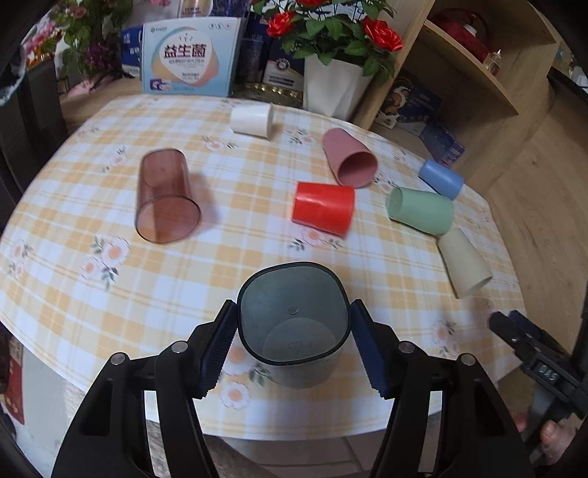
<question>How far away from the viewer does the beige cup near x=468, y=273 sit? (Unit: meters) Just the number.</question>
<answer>0.262</answer>
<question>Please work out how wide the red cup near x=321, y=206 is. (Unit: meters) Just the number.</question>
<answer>0.066</answer>
